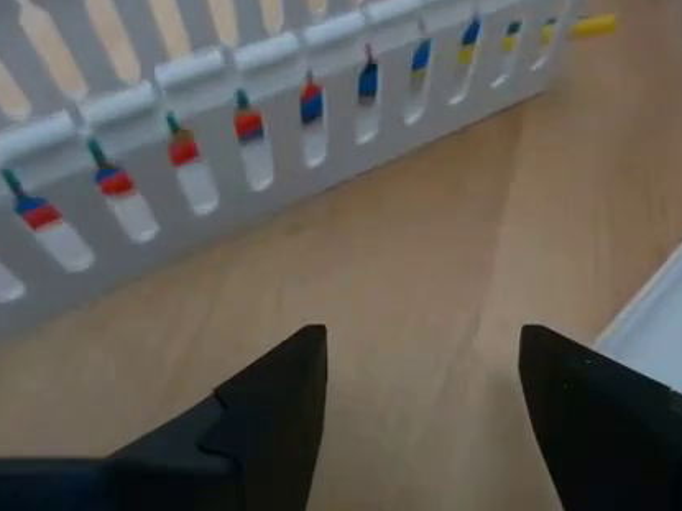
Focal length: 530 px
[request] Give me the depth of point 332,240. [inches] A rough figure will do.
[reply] Approximately 5 in
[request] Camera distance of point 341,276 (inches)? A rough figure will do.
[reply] Approximately 5 in
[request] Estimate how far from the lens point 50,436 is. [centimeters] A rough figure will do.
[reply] Approximately 11 cm
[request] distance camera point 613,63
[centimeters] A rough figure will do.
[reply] Approximately 17 cm
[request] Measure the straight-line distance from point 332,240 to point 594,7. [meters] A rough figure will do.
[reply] Approximately 0.13 m
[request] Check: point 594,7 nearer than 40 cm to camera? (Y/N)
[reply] Y
